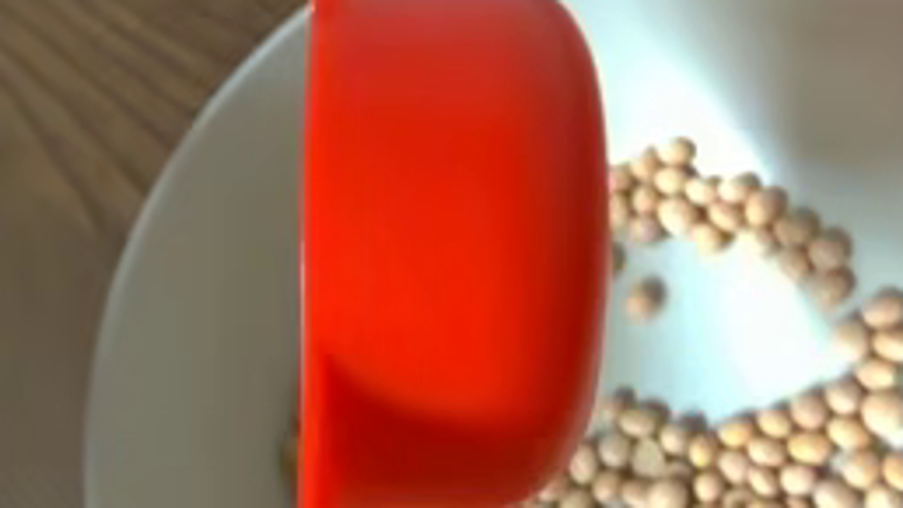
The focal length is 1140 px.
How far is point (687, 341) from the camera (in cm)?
22.2
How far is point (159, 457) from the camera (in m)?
0.222
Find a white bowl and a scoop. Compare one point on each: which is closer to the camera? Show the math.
White bowl: at (789, 47), depth ≈ 19.0 cm
Scoop: at (456, 148), depth ≈ 9.6 cm
Depths: 9.6 < 19.0
Answer: scoop
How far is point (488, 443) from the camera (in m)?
0.096
